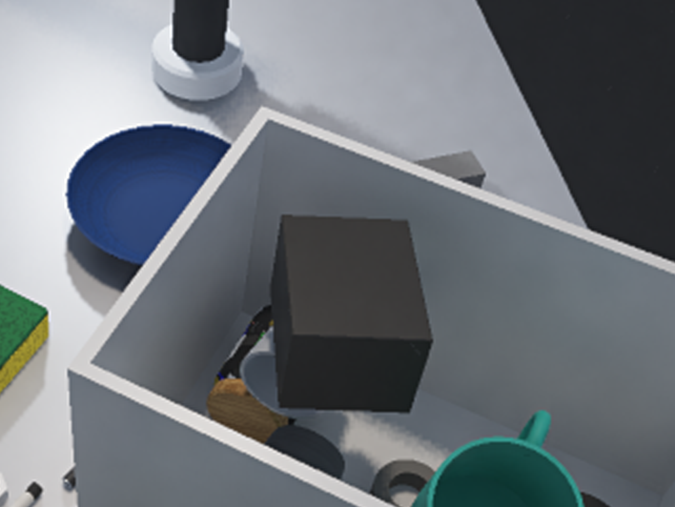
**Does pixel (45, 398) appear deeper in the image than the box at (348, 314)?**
yes

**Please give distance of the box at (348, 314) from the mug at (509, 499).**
196mm

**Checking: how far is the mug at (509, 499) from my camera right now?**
752mm

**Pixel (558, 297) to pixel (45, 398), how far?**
396mm

